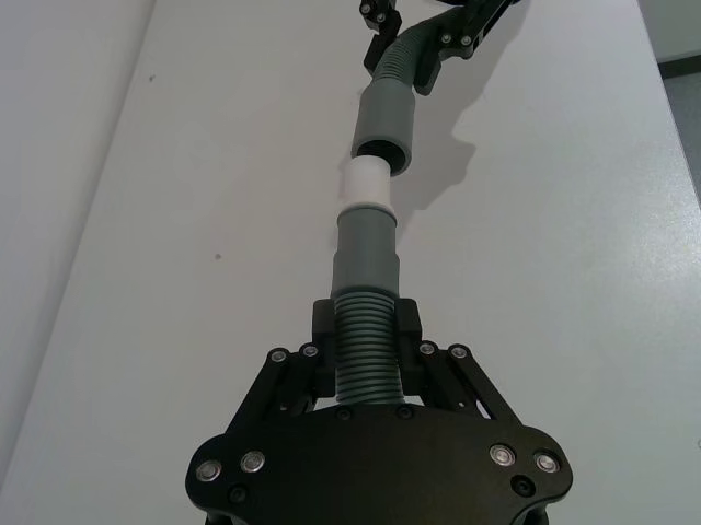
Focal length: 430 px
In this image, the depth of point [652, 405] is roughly 19 cm.
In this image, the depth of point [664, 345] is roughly 20 cm.
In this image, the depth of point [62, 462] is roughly 24 cm.
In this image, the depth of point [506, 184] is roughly 26 cm.
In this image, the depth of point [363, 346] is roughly 14 cm.
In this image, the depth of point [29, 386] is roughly 28 cm.
